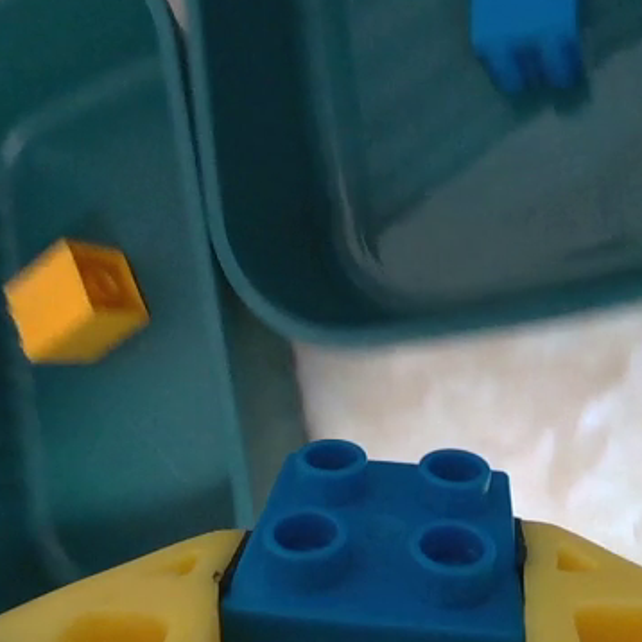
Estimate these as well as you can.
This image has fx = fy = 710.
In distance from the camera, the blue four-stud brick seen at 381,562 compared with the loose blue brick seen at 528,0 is closer.
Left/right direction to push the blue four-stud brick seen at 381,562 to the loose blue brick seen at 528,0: right.
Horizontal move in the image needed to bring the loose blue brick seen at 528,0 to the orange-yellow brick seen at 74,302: left.
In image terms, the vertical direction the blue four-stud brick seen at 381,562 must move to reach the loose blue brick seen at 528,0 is up.
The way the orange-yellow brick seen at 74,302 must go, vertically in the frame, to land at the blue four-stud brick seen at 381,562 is down.
